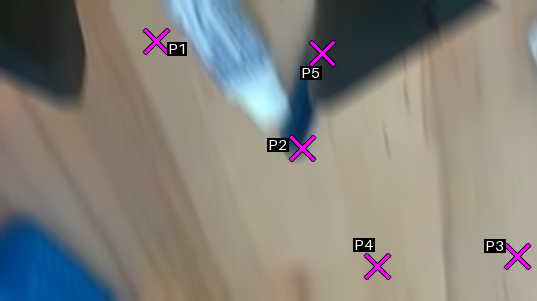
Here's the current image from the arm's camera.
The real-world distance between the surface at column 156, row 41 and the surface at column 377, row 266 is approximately 165mm.
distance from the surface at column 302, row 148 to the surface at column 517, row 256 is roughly 138mm
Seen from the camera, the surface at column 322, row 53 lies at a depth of 95mm.
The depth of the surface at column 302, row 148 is 259mm.
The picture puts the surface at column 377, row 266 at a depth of 316mm.
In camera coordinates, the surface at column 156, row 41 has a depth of 231mm.
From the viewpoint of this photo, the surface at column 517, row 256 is 315mm away.
